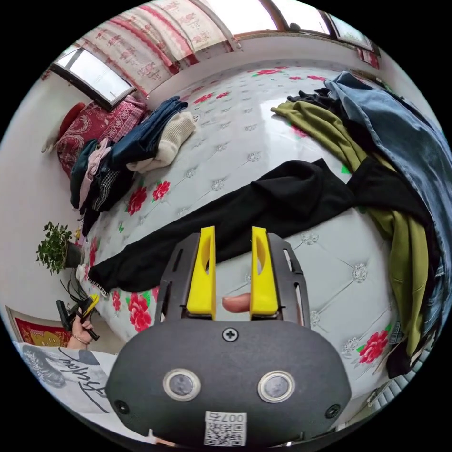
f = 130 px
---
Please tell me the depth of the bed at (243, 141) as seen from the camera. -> 13.8 in.
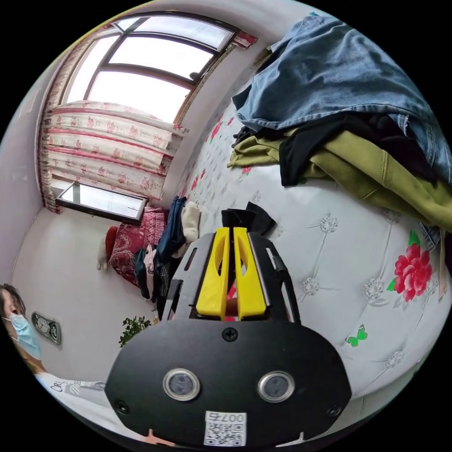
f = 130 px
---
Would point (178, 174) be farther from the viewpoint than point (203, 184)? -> Yes.
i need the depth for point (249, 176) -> 18.2 in.
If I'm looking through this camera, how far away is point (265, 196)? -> 14.6 in.
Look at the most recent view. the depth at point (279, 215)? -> 12.2 in.
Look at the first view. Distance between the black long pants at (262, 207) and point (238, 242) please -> 3.3 in.
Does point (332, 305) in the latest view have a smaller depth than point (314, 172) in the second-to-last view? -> Yes.
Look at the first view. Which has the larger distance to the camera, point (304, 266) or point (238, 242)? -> Point (238, 242).
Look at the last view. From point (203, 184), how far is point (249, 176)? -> 20.4 in.
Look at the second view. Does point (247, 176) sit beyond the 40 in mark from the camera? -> No.
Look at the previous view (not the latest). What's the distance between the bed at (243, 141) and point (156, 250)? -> 15.6 in.
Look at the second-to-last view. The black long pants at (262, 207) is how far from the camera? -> 10.0 in.
